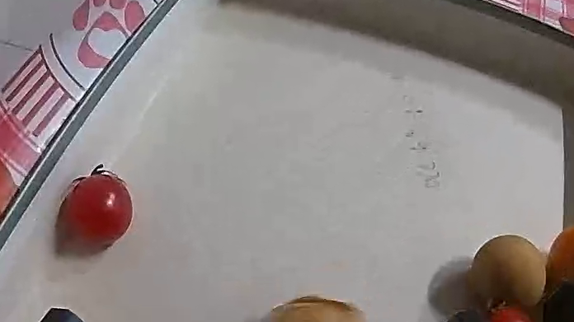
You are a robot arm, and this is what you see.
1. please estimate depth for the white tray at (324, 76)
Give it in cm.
About 22.2 centimetres.
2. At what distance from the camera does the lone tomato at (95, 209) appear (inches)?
The camera is 6.5 inches from the lone tomato at (95, 209).
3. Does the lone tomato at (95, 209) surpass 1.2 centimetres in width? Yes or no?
Yes
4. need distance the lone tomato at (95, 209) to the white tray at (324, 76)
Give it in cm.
About 11.6 centimetres.
